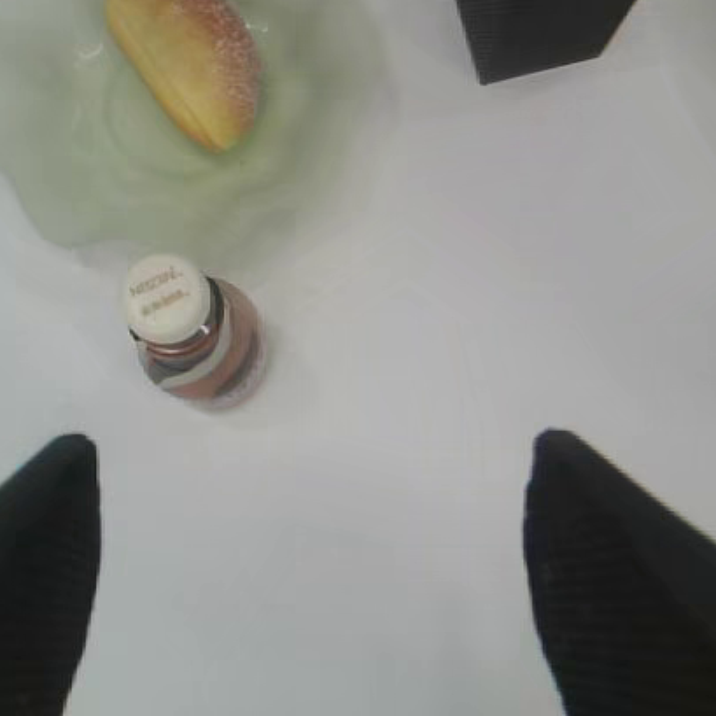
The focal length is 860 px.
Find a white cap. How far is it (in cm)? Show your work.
Location: (165, 286)
Edge pixels: (167, 254), (167, 343)
Size in pixels = 343 − 254 = 89 px
Real size ≈ 3.2 cm
Depth = focal length × real size ÷ size in pixels = 860 × 3.2 ÷ 89 = 30.9 cm
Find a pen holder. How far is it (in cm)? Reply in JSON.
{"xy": [531, 23], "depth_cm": 43.6}
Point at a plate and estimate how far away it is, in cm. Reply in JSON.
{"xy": [60, 112], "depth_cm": 48.7}
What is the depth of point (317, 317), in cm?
47.0
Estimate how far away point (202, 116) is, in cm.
44.5
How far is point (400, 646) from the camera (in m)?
0.43
